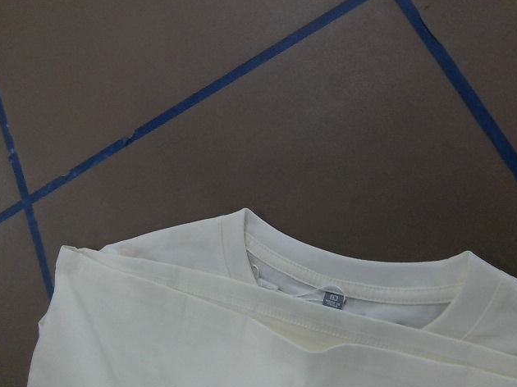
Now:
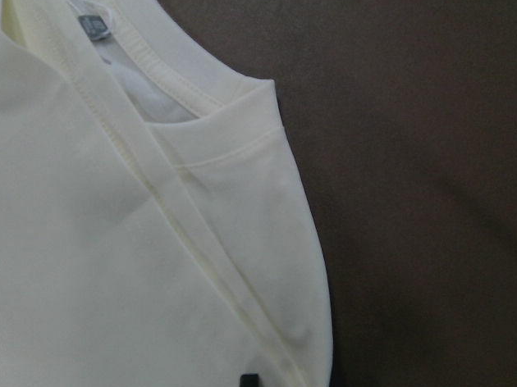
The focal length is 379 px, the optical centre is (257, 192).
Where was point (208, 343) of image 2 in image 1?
out of view
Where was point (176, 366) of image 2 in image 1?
out of view
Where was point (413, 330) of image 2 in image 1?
out of view
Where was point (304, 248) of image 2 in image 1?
out of view
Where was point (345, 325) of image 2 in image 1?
out of view
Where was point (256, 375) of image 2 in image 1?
out of view
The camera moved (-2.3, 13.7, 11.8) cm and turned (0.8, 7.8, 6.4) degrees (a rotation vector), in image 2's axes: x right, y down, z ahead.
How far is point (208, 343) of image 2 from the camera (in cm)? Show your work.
Match in image 1: out of view, so can't triangulate
Depth ≈ 16.0 cm
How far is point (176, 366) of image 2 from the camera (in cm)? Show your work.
Match in image 1: out of view, so can't triangulate
Depth ≈ 16.1 cm
